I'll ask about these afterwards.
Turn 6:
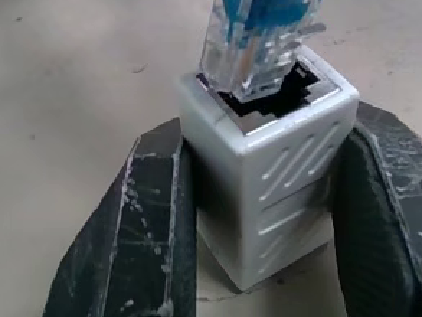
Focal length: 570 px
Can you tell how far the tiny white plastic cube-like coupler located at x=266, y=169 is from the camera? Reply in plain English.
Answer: I'd say 73 mm.
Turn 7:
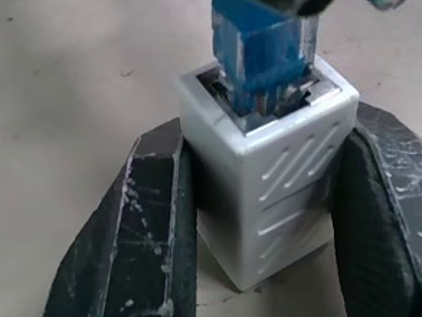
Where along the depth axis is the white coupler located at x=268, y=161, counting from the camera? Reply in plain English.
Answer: 74 mm, roughly.
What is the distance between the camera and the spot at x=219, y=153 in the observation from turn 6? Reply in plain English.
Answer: Depth: 73 mm.
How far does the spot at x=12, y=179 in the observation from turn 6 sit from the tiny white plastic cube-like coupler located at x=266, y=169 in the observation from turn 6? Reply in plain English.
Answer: Straight line: 54 mm.
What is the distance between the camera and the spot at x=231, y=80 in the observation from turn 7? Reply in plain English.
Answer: 72 mm or so.
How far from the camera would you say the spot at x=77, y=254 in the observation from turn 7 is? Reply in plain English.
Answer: The camera is 66 mm from the spot at x=77, y=254 in the observation from turn 7.
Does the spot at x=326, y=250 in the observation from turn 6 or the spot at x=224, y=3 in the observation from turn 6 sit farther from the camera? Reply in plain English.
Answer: The spot at x=326, y=250 in the observation from turn 6 is farther.
